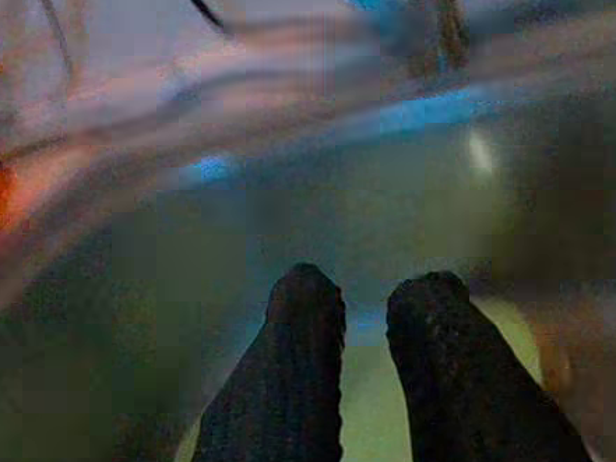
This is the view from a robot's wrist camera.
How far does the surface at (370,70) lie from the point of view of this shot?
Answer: approx. 36.6 centimetres
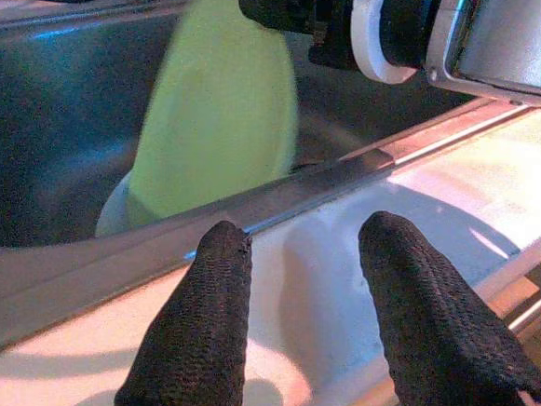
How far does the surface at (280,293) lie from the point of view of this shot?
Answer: approx. 14.4 centimetres
